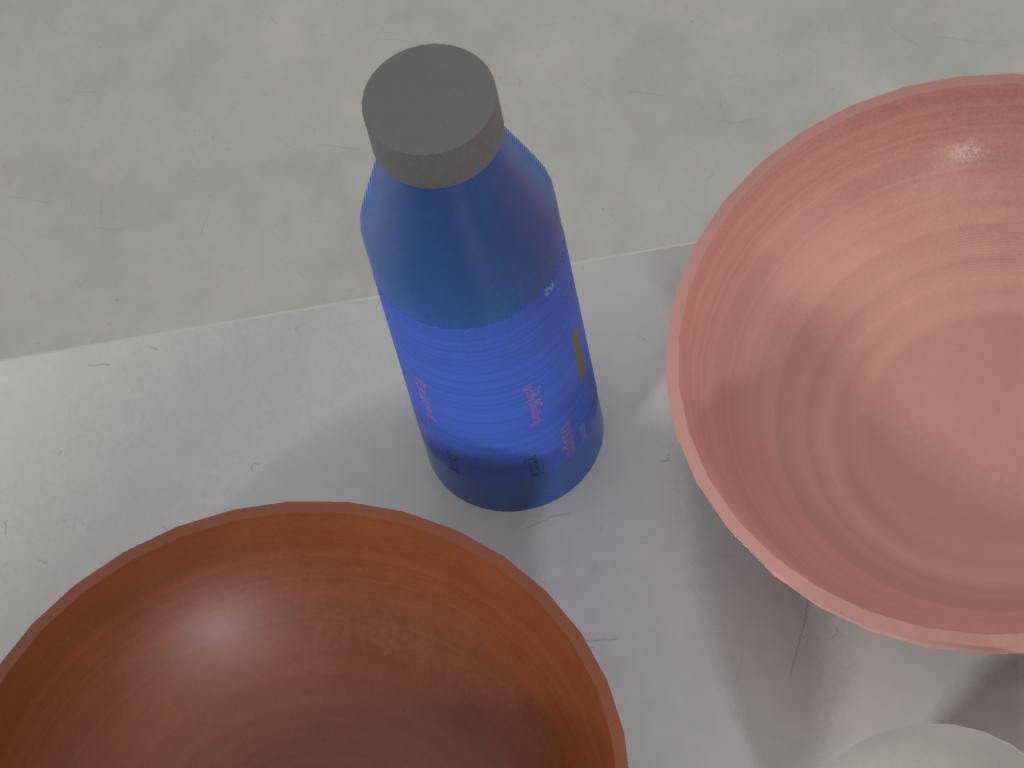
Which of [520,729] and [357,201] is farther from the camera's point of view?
[357,201]

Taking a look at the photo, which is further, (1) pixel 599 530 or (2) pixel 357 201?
(2) pixel 357 201

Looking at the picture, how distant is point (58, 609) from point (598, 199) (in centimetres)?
101.5

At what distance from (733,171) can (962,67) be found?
0.133m

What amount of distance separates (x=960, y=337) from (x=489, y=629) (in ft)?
0.485

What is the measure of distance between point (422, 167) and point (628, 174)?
1066mm

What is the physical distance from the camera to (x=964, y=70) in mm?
1840

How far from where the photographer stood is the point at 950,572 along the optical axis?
0.859m

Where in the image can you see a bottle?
(476, 285)

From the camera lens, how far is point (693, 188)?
1824mm

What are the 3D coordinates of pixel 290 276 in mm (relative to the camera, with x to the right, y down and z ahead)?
(-115, -56, 1828)

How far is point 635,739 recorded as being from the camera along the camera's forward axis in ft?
2.796

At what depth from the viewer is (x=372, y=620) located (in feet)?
2.805

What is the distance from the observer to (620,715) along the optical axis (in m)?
0.856

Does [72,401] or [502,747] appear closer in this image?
[502,747]

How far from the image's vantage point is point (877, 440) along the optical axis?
2.892ft

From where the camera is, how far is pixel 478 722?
846 millimetres

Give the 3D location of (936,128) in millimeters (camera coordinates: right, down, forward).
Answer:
(108, -65, 895)
